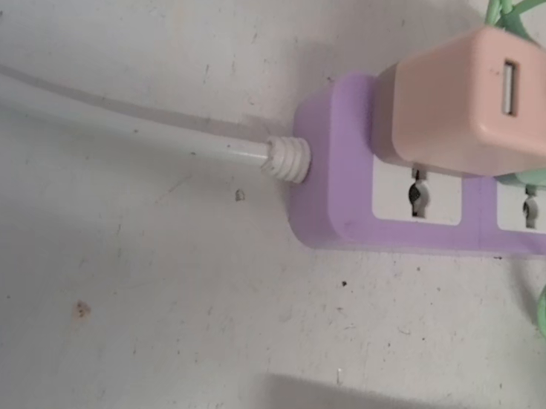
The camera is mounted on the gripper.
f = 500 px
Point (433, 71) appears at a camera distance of 12.0 cm.
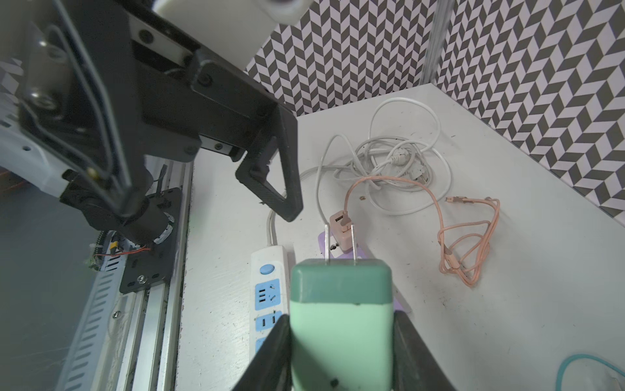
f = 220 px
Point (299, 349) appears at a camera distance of 7.9 cm.
